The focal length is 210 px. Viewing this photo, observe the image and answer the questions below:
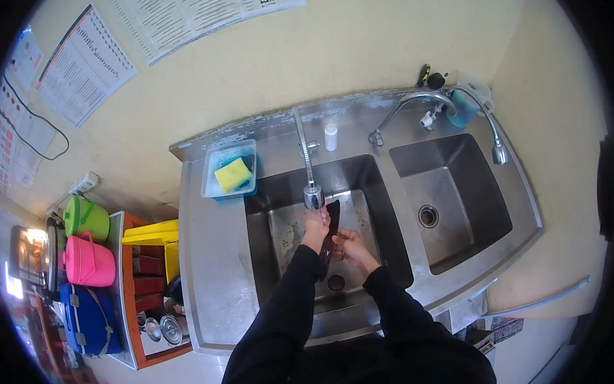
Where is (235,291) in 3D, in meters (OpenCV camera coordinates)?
(-0.212, 0.304, 0.547)

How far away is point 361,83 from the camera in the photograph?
23.72 inches

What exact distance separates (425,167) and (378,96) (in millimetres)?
480

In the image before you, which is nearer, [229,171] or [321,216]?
[321,216]

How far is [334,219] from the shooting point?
56.6 cm

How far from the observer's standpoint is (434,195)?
88.6 cm

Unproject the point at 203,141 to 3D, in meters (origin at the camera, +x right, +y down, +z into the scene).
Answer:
(-0.369, -0.178, 0.656)

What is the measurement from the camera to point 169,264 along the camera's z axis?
919 mm

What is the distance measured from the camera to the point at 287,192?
106.9 cm

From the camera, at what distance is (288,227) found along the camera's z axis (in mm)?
915

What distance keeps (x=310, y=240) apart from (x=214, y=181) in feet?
1.268

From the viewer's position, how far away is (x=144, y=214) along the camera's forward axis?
3.521 ft

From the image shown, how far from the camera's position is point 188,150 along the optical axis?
67.4 cm

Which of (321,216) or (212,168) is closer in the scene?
(321,216)

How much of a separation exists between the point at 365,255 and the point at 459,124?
692mm

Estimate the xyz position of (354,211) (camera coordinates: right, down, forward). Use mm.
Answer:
(213, 87, 919)

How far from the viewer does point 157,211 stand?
3.532 ft

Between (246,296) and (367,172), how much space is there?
1.984 ft

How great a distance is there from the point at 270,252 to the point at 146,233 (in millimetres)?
533

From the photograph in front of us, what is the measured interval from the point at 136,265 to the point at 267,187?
116.1cm
